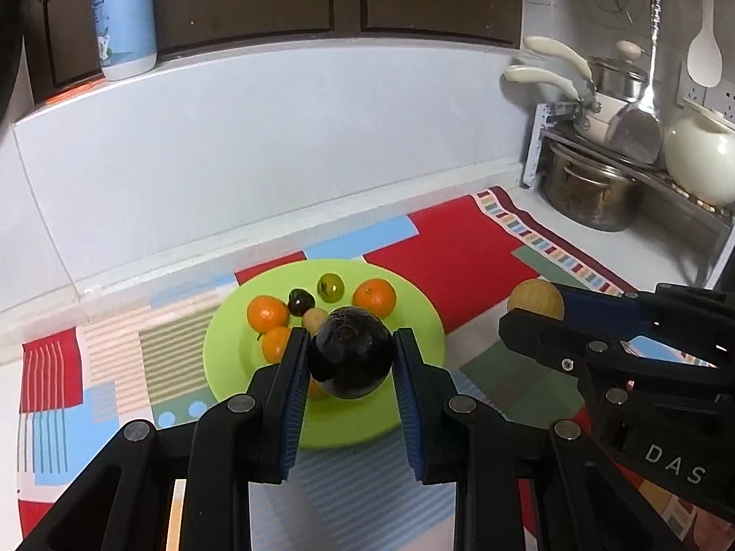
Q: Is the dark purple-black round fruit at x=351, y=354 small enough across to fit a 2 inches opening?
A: Yes
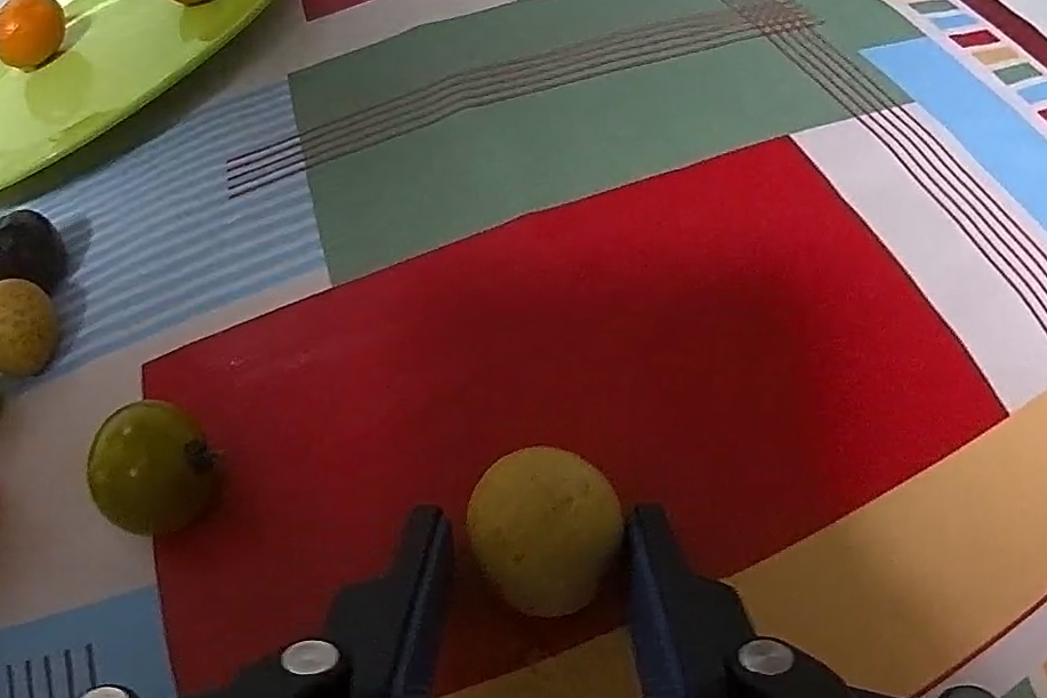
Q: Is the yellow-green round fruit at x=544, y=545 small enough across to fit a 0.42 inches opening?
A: No
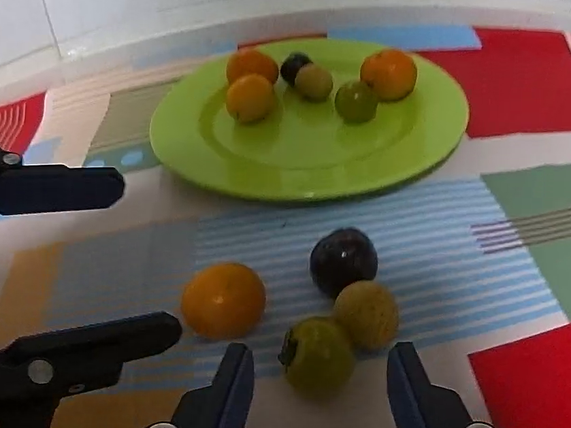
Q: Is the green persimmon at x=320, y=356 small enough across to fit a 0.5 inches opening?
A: No
